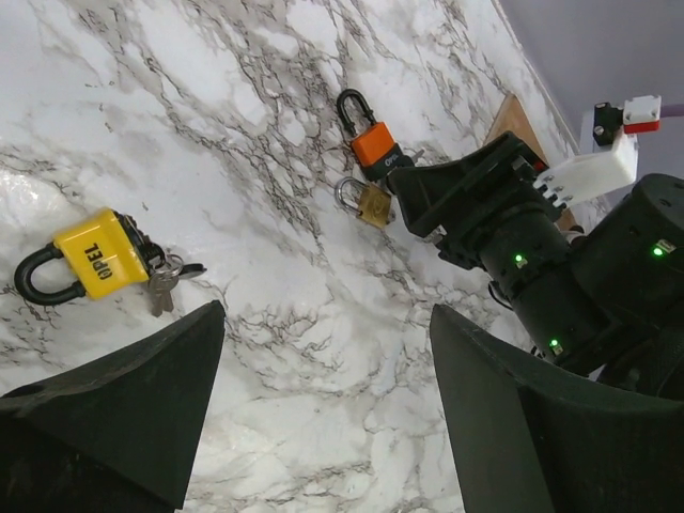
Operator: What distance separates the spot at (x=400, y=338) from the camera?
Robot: 462 millimeters.
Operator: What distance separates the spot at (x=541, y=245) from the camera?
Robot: 273 millimeters.
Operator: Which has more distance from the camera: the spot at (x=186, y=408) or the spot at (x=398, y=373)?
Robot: The spot at (x=398, y=373).
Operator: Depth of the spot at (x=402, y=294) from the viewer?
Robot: 461 millimeters.
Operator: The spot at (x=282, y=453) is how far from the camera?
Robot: 367 millimeters.
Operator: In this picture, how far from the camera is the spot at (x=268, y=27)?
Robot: 337 millimeters.
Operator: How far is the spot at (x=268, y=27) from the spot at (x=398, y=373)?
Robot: 359 millimeters.
